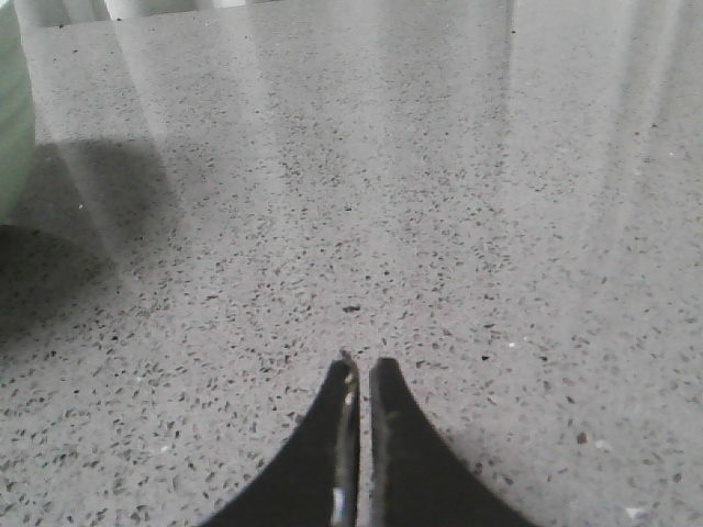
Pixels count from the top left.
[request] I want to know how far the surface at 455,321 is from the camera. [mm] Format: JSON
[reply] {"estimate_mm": 182}
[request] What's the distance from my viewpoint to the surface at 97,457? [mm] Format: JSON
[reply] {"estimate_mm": 155}
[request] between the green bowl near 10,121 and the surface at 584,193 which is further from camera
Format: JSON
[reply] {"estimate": "surface at 584,193"}
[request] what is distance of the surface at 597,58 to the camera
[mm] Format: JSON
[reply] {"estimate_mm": 357}
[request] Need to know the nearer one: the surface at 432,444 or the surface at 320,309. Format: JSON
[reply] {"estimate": "surface at 432,444"}
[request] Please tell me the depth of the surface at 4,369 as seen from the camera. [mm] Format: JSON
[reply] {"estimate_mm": 186}
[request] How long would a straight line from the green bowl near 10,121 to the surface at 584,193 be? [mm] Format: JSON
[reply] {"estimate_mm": 231}
